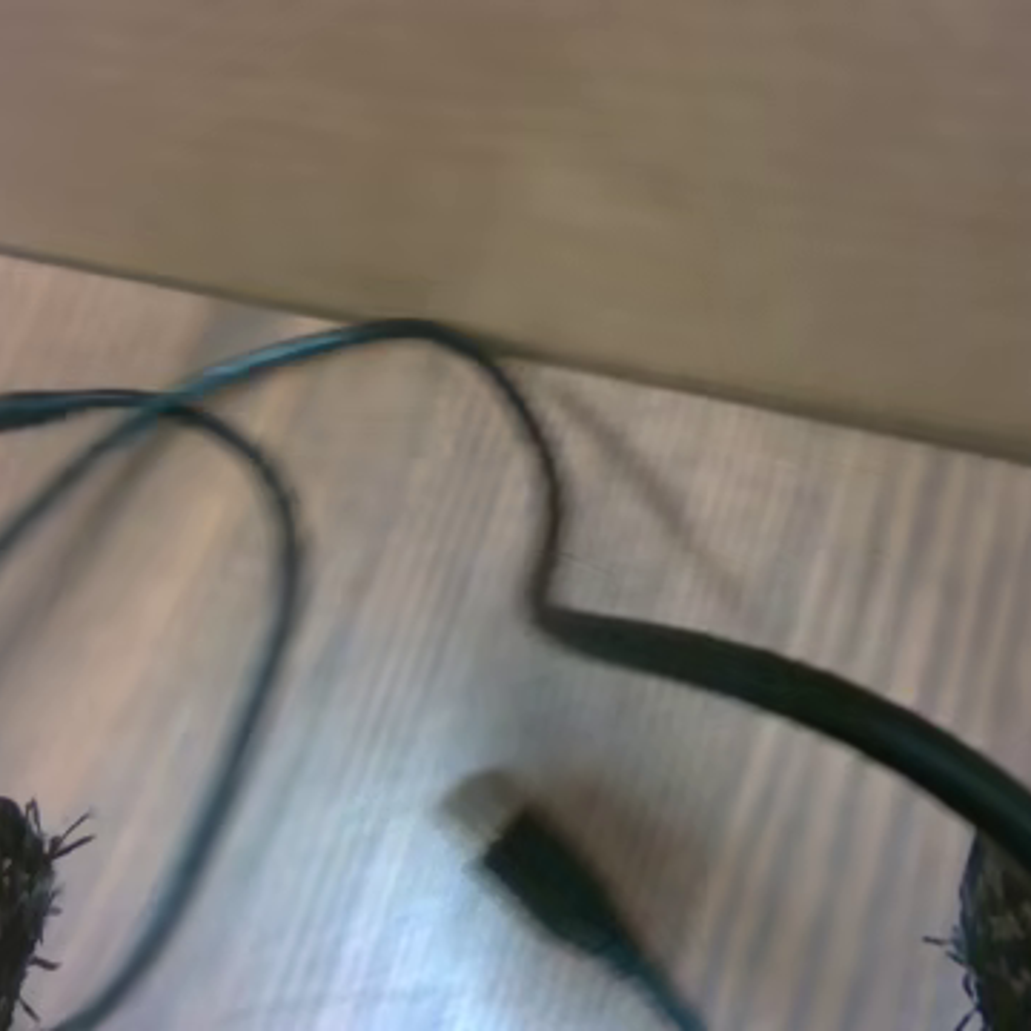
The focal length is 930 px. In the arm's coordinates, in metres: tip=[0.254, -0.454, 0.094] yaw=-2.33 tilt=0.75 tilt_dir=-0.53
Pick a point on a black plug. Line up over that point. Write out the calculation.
Black plug: at (528, 857)
Going straight down, the gripper lands at: (617, 827)
Error right in the image ≈ -0.019 m
Error up in the image ≈ -0.007 m
Image right, in the arm's axes = (cos(yaw), sin(yaw)) = (cos(-2.33), sin(-2.33)) = (-0.688, -0.725)
Image up, in the arm's axes = (-sin(yaw), cos(yaw)) = (0.725, -0.688)
Move = error right × image right + error up × image up = -0.019 × (-0.688, -0.725) + (-0.007) × (0.725, -0.688) = (0.008, 0.019) m
New position = tip + move = (0.254, -0.454) + (0.008, 0.019) = (0.262, -0.435) m
Length of the move = √(0.008² + 0.019²) = 0.021 m
Lined up already (within 0.02 m)? 0.021 ≥ 0.02, so no
